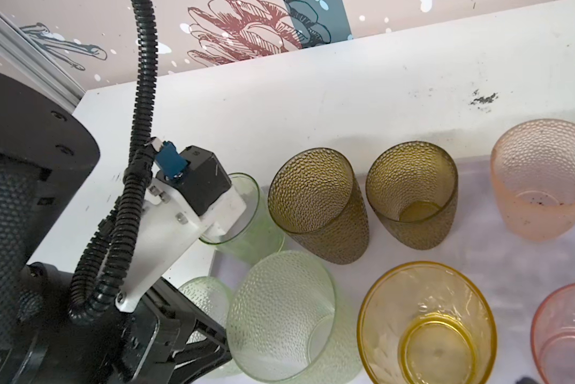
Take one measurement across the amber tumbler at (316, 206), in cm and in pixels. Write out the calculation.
Real size ≈ 9.8 cm
Edge pixels: (299, 153), (335, 263)
Apparent size = √((335 - 299)² + (263 - 153)²) = 116 px
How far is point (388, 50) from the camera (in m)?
0.501
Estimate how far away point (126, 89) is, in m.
0.708
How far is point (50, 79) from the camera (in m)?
0.740
